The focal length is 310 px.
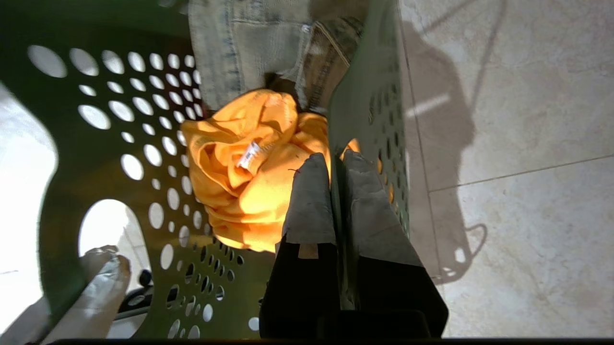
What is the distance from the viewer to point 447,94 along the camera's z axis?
1.919 ft

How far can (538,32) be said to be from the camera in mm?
536

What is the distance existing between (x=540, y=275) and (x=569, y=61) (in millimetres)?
440

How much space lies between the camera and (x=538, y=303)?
26.74 inches

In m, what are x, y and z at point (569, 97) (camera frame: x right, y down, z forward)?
(0.481, -0.140, 0.557)

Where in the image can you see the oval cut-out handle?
[108,228]

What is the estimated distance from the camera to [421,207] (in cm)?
65.6

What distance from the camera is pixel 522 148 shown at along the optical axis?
593 millimetres

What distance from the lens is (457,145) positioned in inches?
23.98

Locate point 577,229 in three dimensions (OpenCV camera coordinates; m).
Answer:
(0.554, 0.115, 0.624)

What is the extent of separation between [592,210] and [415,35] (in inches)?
19.60

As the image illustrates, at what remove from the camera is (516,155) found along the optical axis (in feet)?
1.96

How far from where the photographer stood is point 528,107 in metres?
0.57

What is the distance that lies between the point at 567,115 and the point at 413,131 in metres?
0.28

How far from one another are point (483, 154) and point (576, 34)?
24.7 cm
